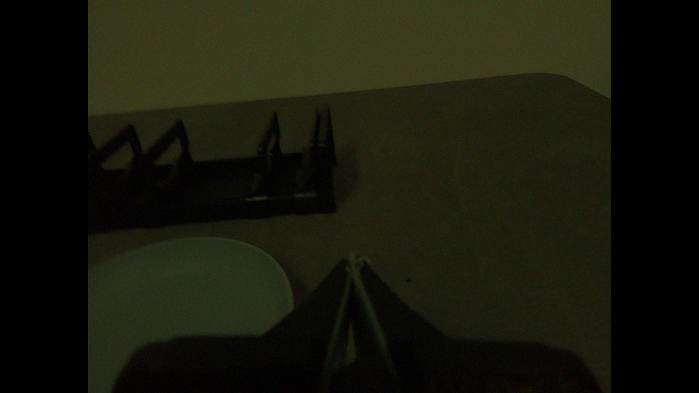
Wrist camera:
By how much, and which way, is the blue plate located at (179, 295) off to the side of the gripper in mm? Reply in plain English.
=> Estimate: 143 mm to the left.
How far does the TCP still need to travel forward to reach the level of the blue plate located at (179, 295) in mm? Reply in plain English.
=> Still 135 mm.
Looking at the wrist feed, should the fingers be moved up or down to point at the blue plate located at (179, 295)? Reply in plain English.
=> The answer is down.
